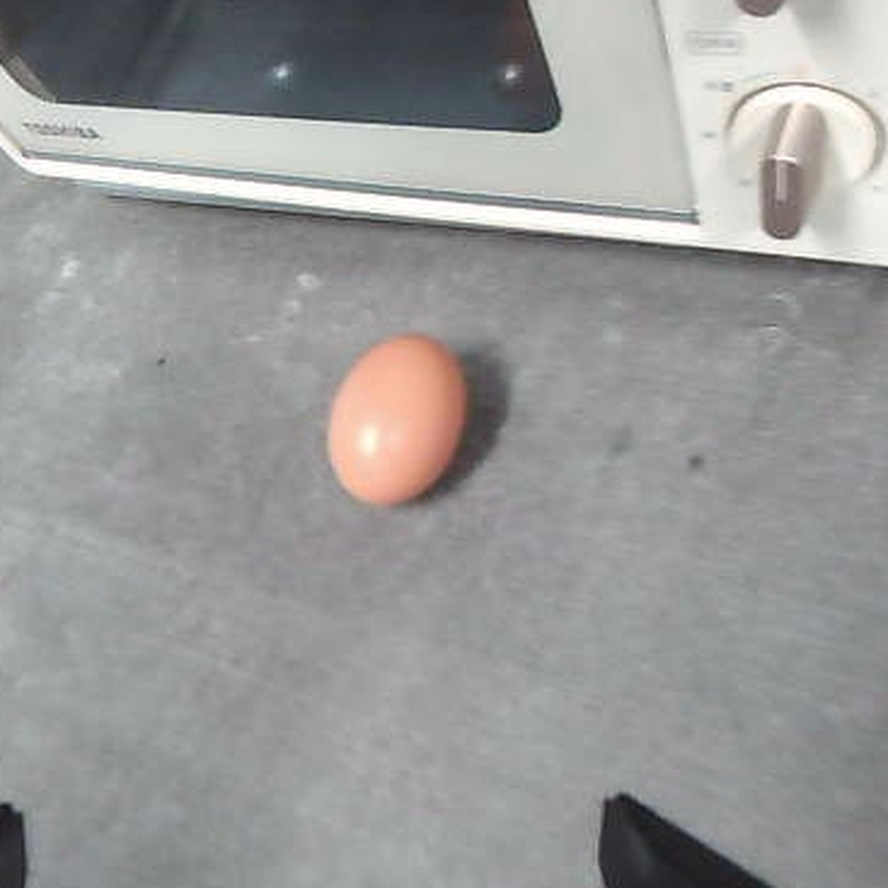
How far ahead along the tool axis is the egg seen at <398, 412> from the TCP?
Roughly 235 millimetres.
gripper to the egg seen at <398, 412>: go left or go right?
I'd say right.
